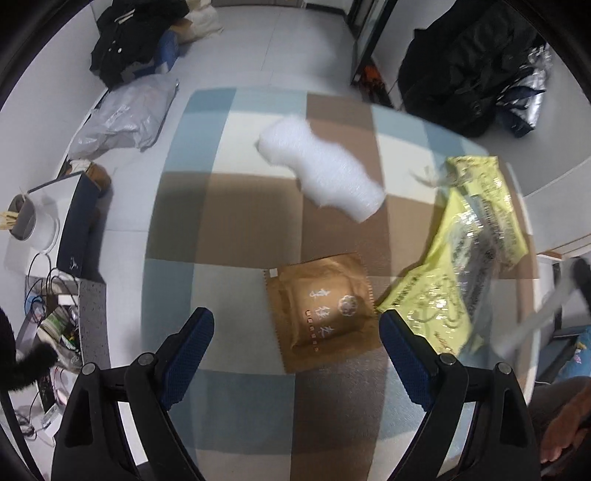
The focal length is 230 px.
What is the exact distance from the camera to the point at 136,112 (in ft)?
1.581

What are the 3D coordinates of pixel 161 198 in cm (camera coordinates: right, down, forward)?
(-8.9, -3.6, 13.1)

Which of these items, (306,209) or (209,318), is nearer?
(209,318)

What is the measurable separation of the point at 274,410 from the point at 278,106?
0.222m

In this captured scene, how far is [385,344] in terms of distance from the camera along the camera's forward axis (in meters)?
0.100

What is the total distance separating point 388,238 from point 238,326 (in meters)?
0.113

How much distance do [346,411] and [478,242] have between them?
0.577ft

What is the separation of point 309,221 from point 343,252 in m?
0.029

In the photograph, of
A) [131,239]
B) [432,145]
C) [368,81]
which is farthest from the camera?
[368,81]

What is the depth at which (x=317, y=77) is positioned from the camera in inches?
30.51

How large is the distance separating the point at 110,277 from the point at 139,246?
0.131 m

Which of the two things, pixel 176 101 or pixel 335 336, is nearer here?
pixel 335 336

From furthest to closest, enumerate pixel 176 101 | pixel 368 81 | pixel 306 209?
pixel 368 81 → pixel 176 101 → pixel 306 209

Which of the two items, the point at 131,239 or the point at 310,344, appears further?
the point at 131,239

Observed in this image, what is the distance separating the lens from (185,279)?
0.122m

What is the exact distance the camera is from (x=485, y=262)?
15.3 cm

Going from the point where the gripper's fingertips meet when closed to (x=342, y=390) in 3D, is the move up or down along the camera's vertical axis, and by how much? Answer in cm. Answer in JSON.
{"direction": "down", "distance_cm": 5.2}

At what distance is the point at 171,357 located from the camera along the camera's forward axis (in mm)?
68

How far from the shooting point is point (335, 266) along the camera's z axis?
13.7cm

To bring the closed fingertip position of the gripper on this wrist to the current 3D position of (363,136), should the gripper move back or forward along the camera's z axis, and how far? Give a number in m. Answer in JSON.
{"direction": "forward", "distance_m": 0.036}

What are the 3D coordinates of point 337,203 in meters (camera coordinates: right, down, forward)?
(0.026, -0.030, 0.135)

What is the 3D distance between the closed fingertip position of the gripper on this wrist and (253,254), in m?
0.041

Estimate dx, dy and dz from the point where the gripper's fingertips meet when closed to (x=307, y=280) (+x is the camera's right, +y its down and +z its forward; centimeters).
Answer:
(0.8, -1.8, 0.0)

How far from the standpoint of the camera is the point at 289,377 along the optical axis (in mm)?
119

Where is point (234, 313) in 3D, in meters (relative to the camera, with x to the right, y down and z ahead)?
(-0.034, 0.035, 0.123)

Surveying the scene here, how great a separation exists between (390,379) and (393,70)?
3.302 ft

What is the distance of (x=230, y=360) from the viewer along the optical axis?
11.6cm
